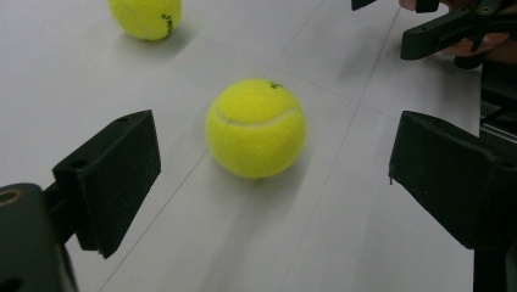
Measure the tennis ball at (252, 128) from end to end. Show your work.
Physical size ≈ 6.3 cm
Opposite edges: (205, 128), (305, 128)
Size in the image = 305 - 205 = 100 px
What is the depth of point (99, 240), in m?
0.067
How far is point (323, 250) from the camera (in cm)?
17.4
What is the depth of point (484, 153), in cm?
6.4
